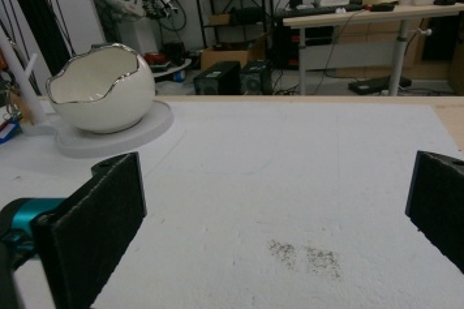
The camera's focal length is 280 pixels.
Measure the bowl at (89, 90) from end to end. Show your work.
Physical size ≈ 12.9 cm
Opposite edges: (60, 116), (147, 65)
Size in the image = √((147 − 60)² + (116 − 65)²) = 101 px
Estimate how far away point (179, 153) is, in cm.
35.0
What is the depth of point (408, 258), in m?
0.195
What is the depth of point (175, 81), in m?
2.933
